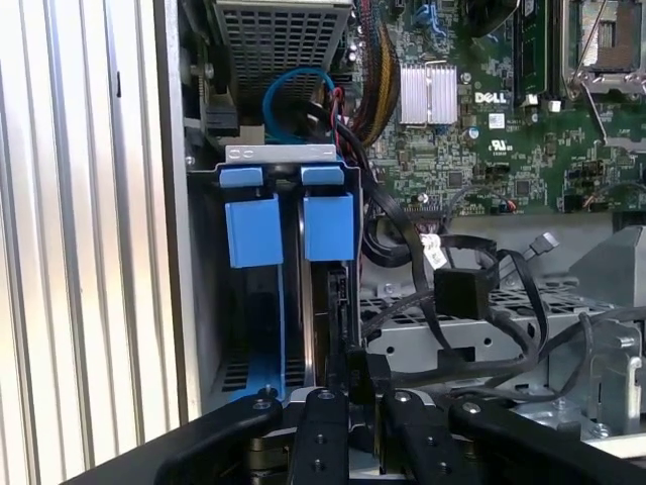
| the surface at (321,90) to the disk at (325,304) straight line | 130 millimetres |
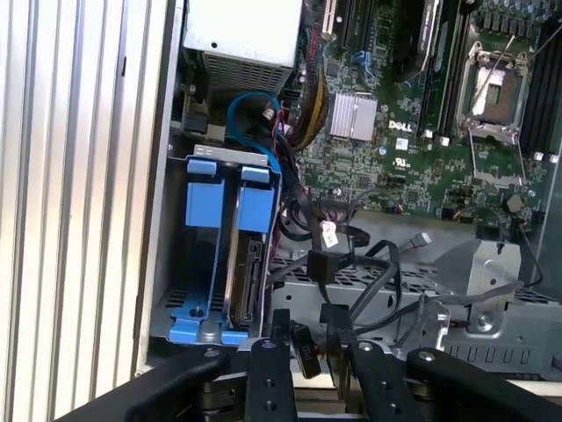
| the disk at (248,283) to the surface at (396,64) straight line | 245 millimetres |
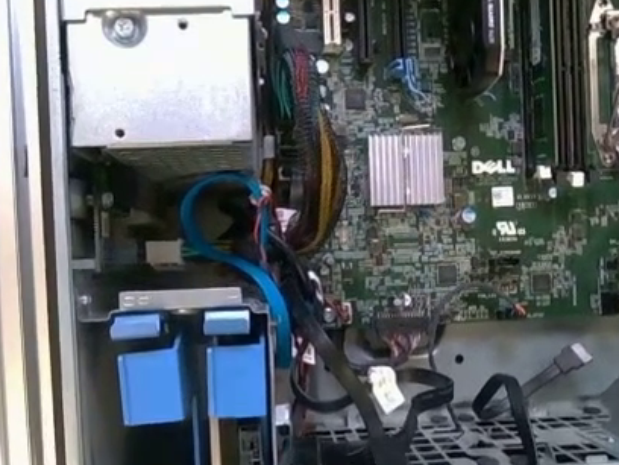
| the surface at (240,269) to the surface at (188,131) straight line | 80 millimetres |
